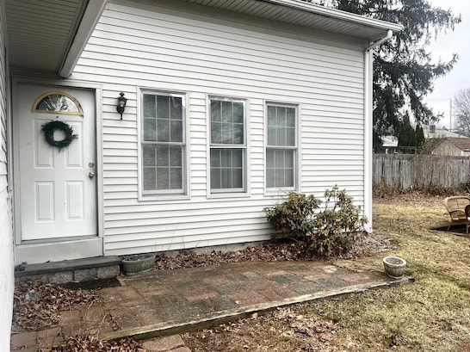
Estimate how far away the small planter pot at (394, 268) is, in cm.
451.2
